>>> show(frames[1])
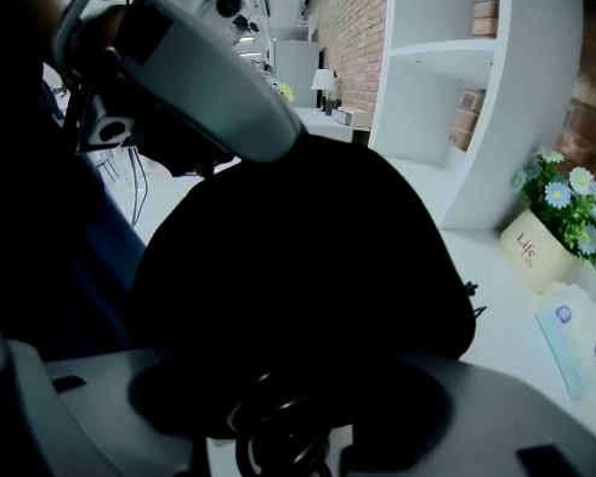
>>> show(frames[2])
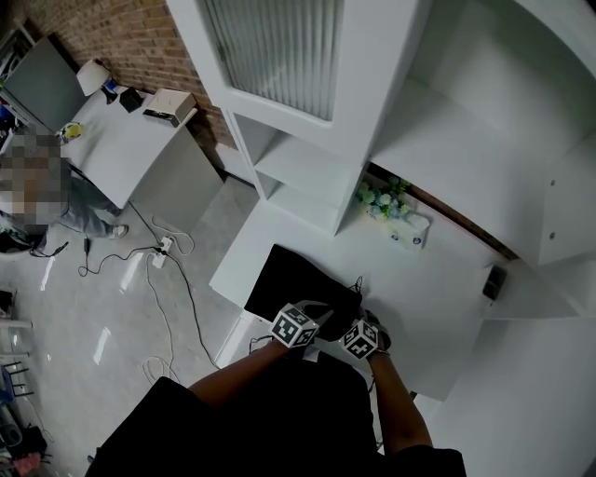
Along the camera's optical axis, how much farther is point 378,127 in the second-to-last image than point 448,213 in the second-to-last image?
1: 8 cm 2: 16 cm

2

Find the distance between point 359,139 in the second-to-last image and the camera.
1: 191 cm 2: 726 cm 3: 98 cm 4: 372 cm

3

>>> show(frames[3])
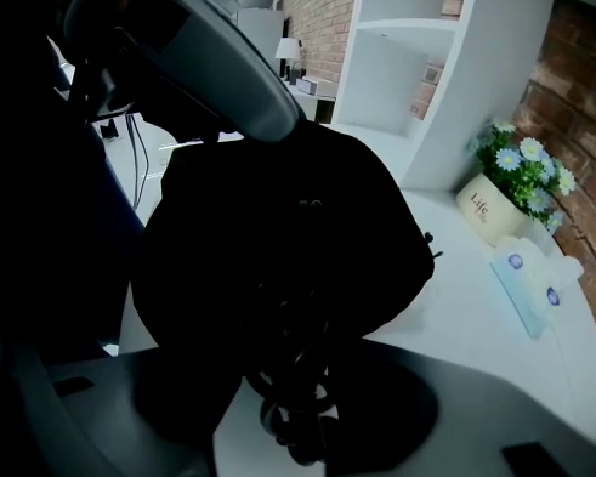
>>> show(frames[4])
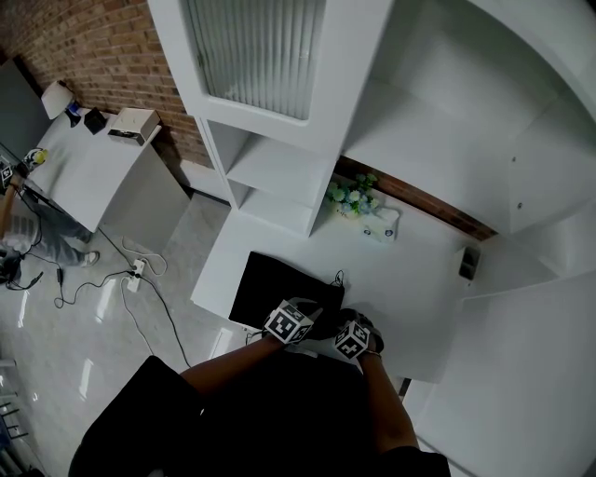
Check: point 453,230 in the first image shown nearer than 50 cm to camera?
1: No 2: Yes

2

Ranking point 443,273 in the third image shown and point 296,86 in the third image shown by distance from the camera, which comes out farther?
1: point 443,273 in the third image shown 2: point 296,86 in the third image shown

2

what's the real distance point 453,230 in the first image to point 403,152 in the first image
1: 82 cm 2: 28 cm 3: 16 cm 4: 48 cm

2

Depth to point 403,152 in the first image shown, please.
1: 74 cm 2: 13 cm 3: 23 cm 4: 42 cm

4

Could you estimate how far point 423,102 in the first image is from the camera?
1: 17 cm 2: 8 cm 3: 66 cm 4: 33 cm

4

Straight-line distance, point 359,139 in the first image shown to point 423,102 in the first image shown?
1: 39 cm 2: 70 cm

2

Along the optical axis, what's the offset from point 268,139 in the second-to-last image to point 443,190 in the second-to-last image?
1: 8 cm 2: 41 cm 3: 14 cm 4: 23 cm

4

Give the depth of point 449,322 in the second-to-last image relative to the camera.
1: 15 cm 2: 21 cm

1

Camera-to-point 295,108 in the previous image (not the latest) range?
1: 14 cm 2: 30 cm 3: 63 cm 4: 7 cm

4

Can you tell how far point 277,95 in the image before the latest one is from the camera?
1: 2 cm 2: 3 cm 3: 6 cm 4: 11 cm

3

